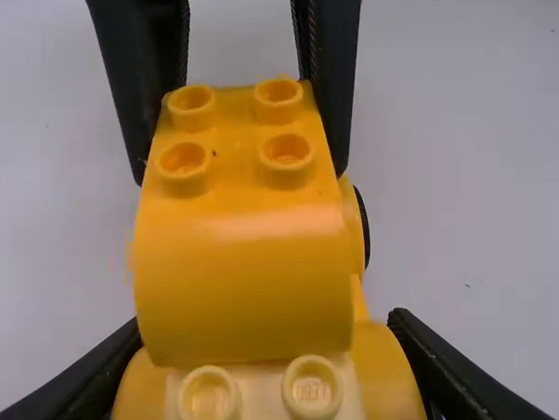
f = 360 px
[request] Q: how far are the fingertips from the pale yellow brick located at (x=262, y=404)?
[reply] around 3.7 centimetres
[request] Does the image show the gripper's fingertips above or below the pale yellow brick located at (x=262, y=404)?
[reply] above
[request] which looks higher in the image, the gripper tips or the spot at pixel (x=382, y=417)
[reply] the gripper tips
